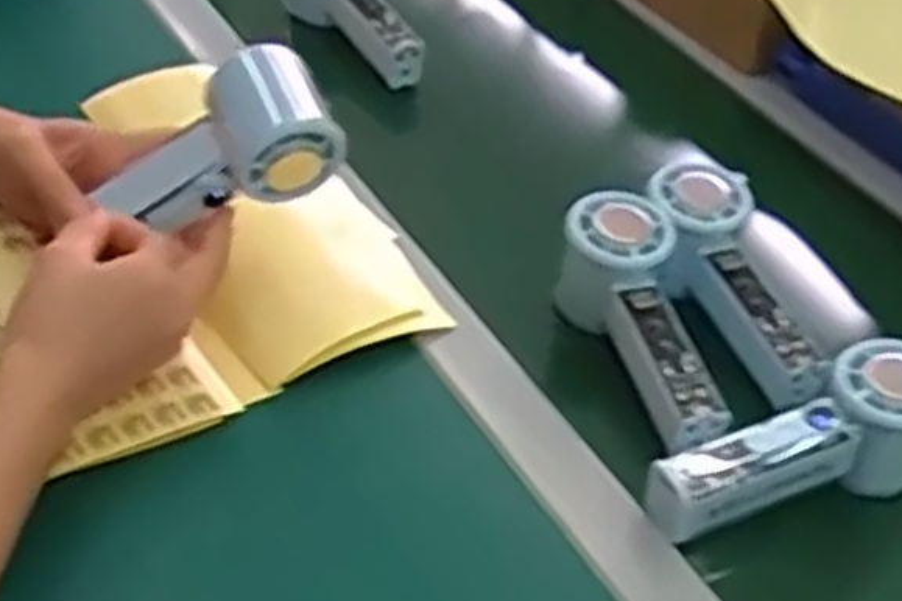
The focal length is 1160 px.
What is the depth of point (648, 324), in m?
0.587
